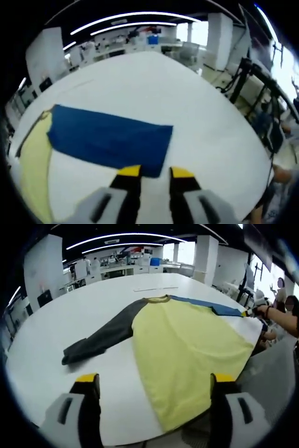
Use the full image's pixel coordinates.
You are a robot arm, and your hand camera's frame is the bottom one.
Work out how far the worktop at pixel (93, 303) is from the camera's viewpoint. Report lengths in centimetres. 42 cm
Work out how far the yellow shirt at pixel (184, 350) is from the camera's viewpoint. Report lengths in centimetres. 23 cm
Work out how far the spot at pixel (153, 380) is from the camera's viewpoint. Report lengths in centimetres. 17 cm
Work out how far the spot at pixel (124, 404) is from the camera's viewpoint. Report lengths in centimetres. 14 cm
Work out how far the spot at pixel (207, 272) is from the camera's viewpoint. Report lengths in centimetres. 324 cm
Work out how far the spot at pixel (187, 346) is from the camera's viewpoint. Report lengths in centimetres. 24 cm
